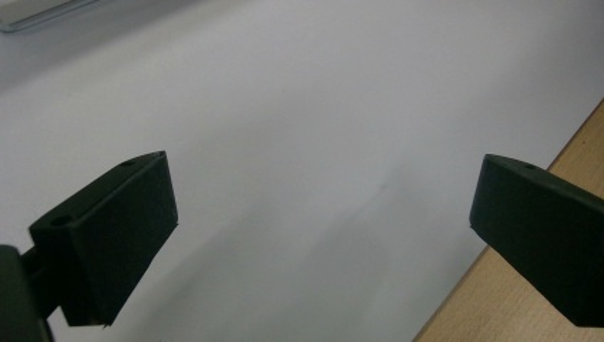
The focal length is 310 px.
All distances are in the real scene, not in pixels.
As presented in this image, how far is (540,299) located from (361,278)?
0.069 metres

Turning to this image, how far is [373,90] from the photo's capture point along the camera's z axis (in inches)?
6.54

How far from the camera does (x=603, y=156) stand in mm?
154

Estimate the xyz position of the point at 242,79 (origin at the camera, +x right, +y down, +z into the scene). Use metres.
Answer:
(-0.032, -0.049, 0.166)

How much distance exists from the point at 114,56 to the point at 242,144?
9.4 centimetres

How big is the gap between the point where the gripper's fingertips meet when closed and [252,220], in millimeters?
38

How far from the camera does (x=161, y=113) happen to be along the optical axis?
152mm

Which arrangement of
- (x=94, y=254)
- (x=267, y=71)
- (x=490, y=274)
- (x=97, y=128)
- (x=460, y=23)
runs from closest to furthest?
(x=94, y=254) → (x=490, y=274) → (x=97, y=128) → (x=267, y=71) → (x=460, y=23)

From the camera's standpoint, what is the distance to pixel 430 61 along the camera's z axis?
17.9 cm

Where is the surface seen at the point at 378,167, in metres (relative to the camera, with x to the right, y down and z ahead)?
(0.035, -0.002, 0.143)

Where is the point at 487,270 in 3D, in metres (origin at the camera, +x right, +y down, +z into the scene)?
(0.073, 0.039, 0.121)

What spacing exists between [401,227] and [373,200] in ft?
0.052

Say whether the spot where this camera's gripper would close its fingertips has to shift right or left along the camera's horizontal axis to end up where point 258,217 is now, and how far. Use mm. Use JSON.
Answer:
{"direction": "left", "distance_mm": 28}

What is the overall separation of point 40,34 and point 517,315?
0.887 ft

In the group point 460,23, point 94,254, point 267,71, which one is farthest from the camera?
point 460,23

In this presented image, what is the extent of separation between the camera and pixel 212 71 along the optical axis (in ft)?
0.547

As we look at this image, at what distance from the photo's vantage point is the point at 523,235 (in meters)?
0.073

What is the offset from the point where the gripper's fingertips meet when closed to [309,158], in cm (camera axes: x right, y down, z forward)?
(-0.6, -0.8, 3.1)

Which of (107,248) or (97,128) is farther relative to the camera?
(97,128)

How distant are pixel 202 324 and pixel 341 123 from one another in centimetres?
10.5

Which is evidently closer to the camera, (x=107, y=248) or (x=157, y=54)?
(x=107, y=248)

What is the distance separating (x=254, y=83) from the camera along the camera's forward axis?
164 mm

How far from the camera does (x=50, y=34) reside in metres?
0.175

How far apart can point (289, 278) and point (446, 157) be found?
0.093m

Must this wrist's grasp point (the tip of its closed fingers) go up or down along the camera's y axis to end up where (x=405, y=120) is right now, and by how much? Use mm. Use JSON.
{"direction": "up", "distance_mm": 28}

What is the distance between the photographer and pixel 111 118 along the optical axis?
14.9 centimetres

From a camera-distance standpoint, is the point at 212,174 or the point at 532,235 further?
the point at 212,174
